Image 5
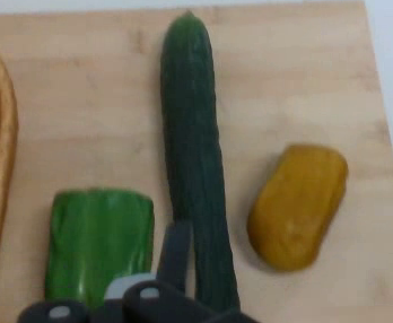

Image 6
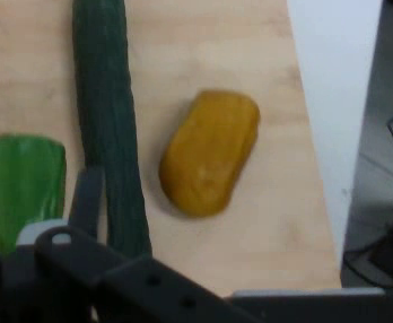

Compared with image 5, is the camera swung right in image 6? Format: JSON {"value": "yes"}
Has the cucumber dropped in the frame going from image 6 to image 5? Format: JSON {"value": "yes"}
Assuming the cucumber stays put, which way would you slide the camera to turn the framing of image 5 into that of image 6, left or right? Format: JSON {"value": "right"}
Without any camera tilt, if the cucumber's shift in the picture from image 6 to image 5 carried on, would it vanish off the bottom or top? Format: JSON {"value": "bottom"}
